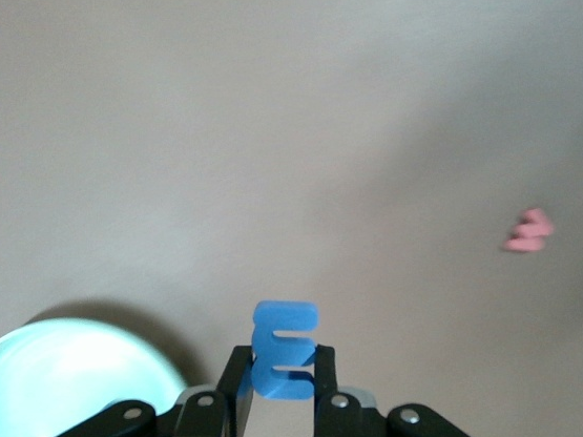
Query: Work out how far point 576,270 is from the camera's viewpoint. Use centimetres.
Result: 32.5 centimetres
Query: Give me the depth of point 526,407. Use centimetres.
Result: 34.6 centimetres
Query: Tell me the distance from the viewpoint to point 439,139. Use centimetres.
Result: 31.4 centimetres
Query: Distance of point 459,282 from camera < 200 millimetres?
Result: No
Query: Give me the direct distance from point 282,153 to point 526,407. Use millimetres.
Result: 307 millimetres
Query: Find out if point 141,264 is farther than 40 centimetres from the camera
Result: No
